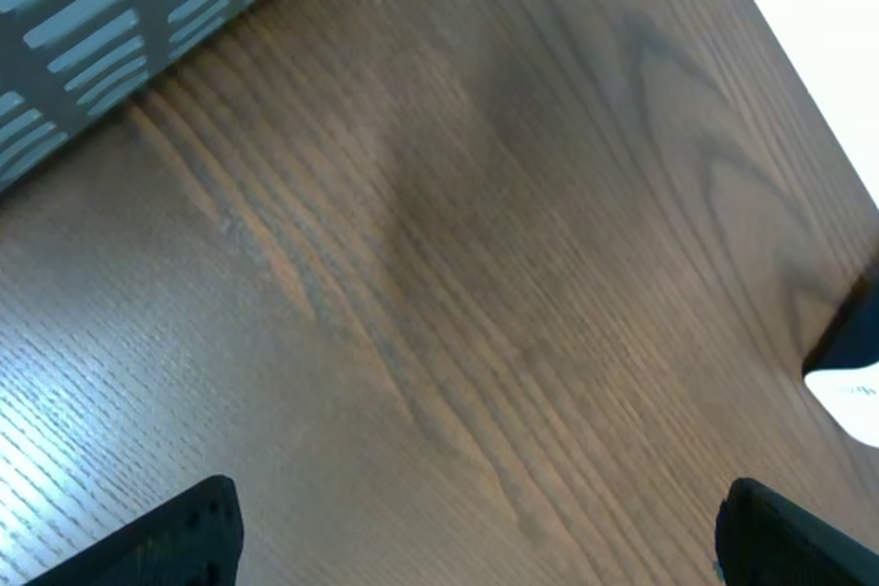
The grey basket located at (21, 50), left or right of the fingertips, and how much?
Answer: left: 3.9 inches
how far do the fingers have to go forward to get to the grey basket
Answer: about 2.8 inches
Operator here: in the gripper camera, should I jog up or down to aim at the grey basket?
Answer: up
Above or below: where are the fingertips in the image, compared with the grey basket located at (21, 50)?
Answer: below
